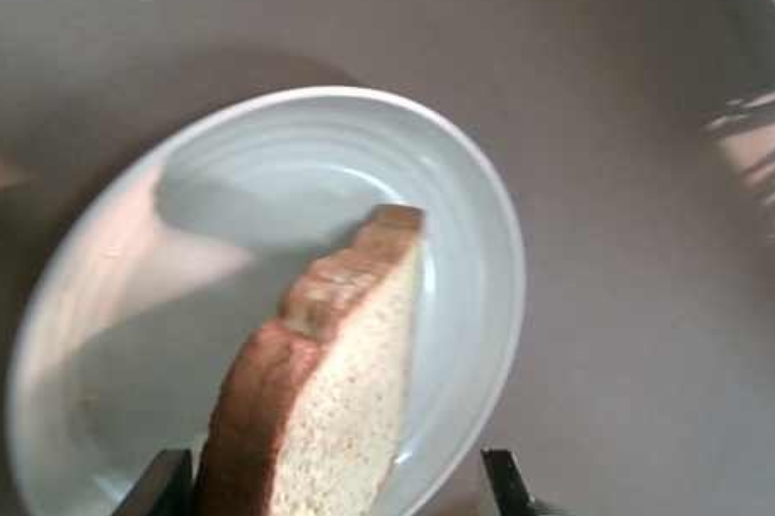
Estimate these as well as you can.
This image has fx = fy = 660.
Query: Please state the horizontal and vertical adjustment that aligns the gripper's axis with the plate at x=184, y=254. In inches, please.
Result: In the tool frame, pointing the fingers straight at the plate at x=184, y=254 calls for a shift of 2.1 in left and 1.9 in up.
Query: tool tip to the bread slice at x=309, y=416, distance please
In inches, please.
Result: From the end effector fingertips to the bread slice at x=309, y=416 it is 0.9 in.
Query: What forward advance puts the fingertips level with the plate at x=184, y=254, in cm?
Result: The approach depth from the fingertips to the plate at x=184, y=254 is about 6.3 cm.
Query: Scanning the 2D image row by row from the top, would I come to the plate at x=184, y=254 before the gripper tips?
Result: Yes.
